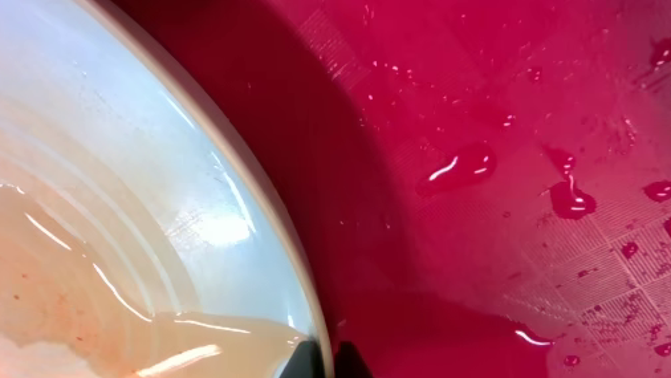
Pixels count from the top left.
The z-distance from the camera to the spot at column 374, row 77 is 6.9 centimeters.
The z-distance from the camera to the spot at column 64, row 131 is 8.5 centimeters.
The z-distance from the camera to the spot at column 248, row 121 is 7.7 centimeters.
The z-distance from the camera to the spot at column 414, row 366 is 9.8 centimeters.
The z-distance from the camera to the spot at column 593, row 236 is 7.6 centimeters.
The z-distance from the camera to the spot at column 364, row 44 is 6.7 centimeters.
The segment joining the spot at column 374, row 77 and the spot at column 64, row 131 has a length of 6.3 centimeters.
